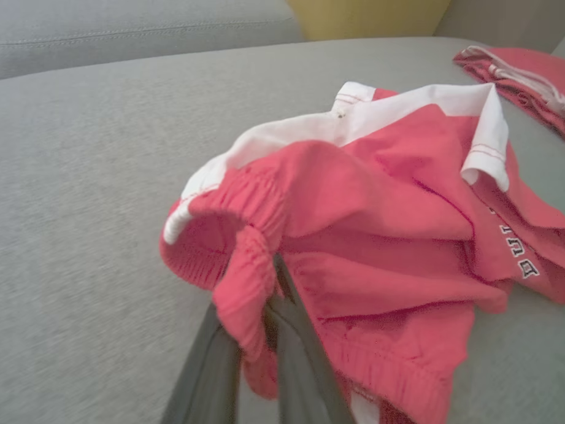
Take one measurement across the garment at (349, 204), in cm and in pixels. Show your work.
Actual size ≈ 13.7 cm
Opposite edges: (290, 118), (459, 362)
Size in the image = √((459 - 290)² + (362 - 118)²) = 297 px
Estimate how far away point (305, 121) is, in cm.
16.4
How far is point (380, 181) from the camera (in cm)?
14.6
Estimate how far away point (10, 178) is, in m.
0.18
